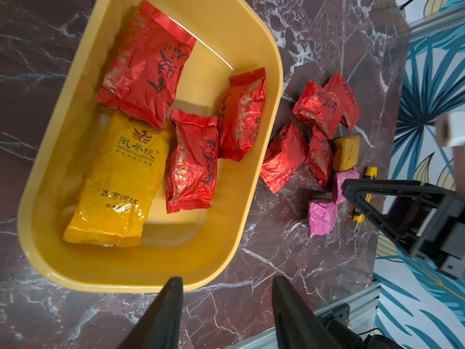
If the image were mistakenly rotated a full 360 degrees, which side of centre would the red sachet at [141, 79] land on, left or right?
Left
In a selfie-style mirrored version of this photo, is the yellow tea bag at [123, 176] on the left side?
No
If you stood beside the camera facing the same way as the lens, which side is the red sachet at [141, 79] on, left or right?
Left
